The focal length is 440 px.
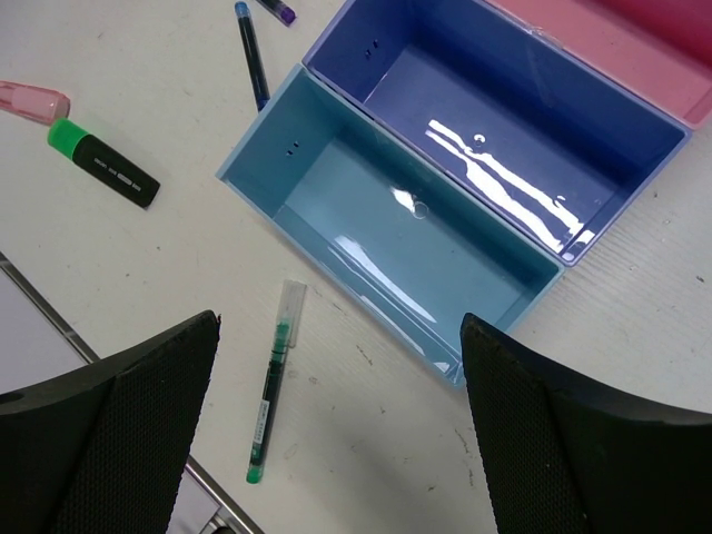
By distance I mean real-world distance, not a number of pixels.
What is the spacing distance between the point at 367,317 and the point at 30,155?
1.075 feet

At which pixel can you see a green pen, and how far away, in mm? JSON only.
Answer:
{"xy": [273, 384], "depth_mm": 295}

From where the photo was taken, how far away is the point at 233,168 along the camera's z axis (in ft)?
0.770

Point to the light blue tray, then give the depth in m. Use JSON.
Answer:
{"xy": [261, 145], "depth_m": 0.241}

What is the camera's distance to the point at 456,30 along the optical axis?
9.49 inches

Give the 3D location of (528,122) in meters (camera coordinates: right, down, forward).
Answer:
(0.103, -0.090, 0.259)

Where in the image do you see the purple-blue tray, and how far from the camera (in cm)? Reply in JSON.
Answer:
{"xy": [334, 45], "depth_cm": 22.7}

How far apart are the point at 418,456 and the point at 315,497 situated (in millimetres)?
78

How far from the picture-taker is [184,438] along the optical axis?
0.395ft

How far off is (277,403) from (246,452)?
1.70 inches

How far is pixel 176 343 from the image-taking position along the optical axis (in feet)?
0.378

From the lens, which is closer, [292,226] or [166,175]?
[292,226]

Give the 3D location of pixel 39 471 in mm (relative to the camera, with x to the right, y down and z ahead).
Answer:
(-48, 30, 65)

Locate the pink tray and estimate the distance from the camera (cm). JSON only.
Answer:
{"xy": [656, 50], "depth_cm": 24.2}

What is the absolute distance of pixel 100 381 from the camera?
0.086 meters

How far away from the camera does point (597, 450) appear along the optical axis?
2.57 inches

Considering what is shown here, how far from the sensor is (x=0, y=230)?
377 mm

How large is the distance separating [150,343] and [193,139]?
0.255 meters

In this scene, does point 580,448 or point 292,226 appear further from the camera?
point 292,226

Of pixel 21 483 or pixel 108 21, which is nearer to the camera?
pixel 21 483

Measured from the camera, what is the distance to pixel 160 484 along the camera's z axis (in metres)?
0.106
